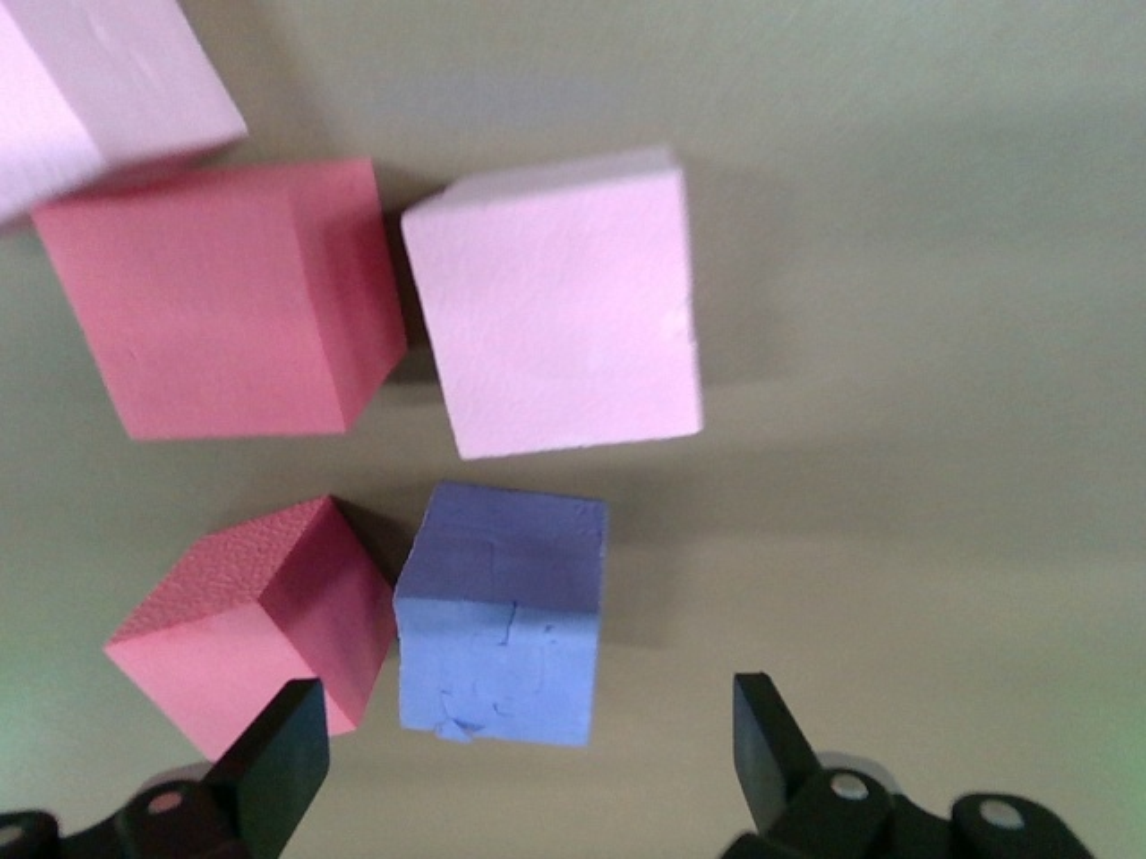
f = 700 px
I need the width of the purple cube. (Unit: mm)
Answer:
60 mm
